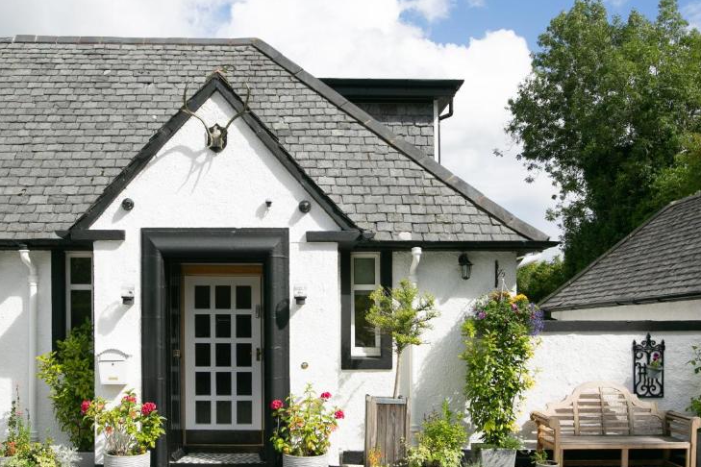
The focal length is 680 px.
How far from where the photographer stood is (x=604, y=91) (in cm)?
3404

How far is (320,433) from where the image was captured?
8.37 m

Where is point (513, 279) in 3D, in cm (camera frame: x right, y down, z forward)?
(230, 64, 984)

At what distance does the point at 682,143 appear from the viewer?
30506 millimetres

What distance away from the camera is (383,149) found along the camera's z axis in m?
10.6

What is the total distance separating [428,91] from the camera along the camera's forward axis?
1306cm

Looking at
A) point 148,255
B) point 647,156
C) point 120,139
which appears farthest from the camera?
point 647,156

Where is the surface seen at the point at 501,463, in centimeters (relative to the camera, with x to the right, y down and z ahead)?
(192, 294, 895)

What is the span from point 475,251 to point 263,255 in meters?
3.02

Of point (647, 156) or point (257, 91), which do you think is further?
point (647, 156)

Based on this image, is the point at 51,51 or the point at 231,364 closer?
the point at 231,364

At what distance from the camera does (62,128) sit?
1069cm

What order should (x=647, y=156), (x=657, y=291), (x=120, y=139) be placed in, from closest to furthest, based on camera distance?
(x=120, y=139)
(x=657, y=291)
(x=647, y=156)

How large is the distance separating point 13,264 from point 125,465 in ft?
11.0

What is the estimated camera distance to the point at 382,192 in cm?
1000

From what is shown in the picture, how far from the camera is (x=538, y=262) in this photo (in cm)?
4780

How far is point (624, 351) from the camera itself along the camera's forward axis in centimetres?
980

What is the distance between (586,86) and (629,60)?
2.42 metres

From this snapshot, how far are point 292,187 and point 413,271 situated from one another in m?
2.10

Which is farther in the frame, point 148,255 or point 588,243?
point 588,243

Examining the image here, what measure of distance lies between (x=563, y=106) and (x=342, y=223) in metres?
30.5

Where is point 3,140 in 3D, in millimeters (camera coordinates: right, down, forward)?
(-5492, -1466, 10472)

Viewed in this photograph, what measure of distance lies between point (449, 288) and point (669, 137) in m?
25.8
